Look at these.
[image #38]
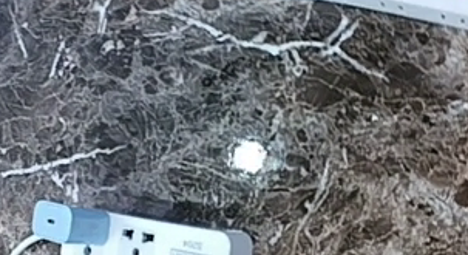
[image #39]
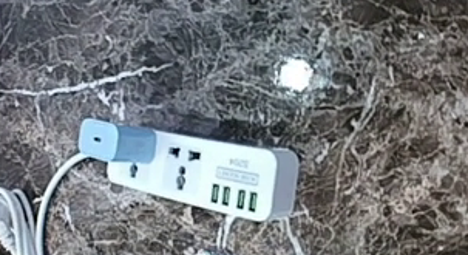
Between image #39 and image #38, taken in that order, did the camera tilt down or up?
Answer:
up
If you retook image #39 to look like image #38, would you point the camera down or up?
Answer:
up
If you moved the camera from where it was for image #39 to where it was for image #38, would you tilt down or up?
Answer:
up
